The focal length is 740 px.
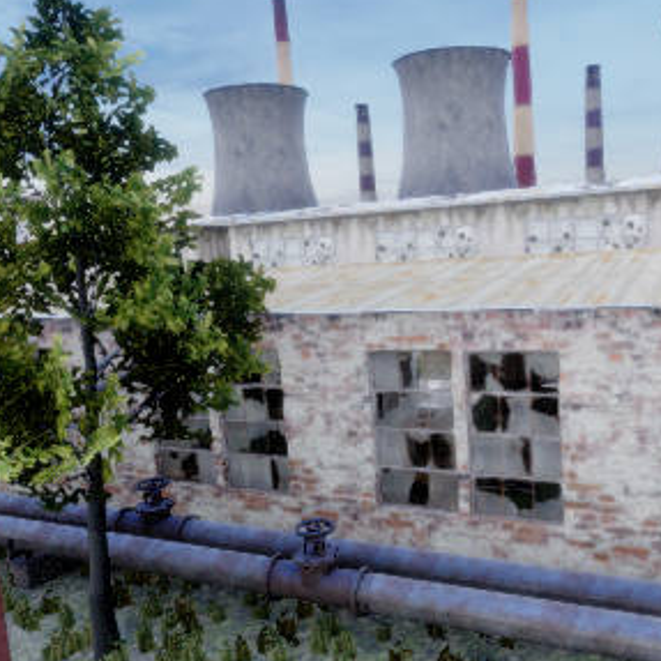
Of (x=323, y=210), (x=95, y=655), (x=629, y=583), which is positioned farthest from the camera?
(x=323, y=210)

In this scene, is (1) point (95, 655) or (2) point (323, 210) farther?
(2) point (323, 210)

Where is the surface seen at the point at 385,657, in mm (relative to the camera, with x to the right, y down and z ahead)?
(878, 5018, 11064)

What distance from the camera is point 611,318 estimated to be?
38.4 ft

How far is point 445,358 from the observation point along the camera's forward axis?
37332 millimetres

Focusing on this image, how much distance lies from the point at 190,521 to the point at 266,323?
4144 millimetres

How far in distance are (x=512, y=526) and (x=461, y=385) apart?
271 centimetres

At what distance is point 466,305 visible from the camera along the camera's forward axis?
1310cm

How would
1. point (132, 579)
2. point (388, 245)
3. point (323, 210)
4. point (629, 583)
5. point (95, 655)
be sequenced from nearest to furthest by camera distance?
1. point (629, 583)
2. point (95, 655)
3. point (132, 579)
4. point (323, 210)
5. point (388, 245)

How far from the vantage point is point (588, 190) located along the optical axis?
1273 inches

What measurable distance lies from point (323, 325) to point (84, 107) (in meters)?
5.87

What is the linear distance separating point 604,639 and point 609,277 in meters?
7.19

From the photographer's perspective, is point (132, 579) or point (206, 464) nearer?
point (132, 579)

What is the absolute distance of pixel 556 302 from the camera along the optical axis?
40.3 feet

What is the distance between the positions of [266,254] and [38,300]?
35354 mm

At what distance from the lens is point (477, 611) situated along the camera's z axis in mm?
9921

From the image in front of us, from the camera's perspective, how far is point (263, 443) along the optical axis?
17324 mm

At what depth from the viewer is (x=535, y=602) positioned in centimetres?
971

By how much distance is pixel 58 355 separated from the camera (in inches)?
373

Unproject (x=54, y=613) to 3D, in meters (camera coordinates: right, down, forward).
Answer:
(-4.95, 5.17, 13.69)

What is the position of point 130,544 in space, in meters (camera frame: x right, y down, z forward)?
(-3.51, 3.85, 13.38)

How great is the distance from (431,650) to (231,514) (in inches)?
256

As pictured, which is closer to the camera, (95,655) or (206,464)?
(95,655)
